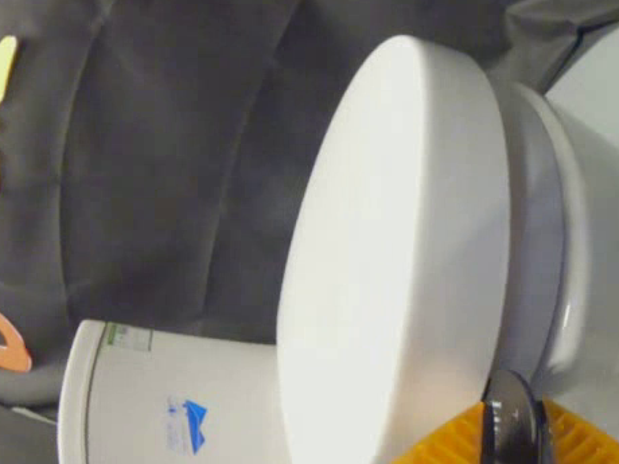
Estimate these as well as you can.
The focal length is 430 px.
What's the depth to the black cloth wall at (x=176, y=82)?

about 33.5 inches

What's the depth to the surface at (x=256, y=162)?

about 38.7 inches

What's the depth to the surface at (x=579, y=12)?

about 25.5 inches

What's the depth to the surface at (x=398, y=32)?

about 32.8 inches

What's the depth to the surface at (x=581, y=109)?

about 24.5 inches

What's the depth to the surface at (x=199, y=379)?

about 21.4 inches

